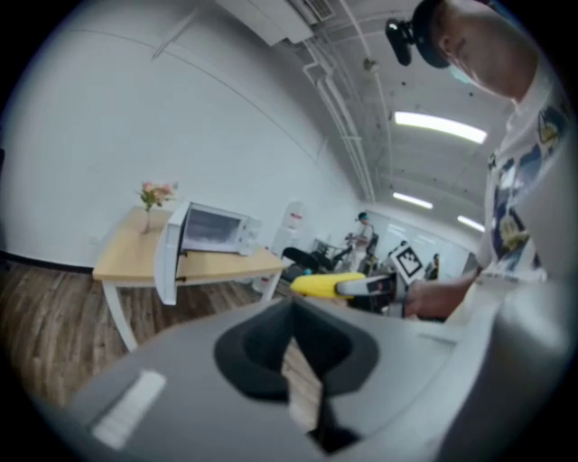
Input: Say whether the corn at <318, 285> sits closer to the lens than the microwave at <211, 229> does. (Y/N)
Output: Y
Input: From the camera, how far is the point at <324, 148>? No need to be exact.
Output: 2.5m
Input: how far is the corn at <318, 285> from the microwave at <211, 229> in real life
No need to be exact.
Output: 0.7m
Input: Distance from the point at <219, 296> to the point at <324, 148>? No need to be exact.
Output: 3.0m
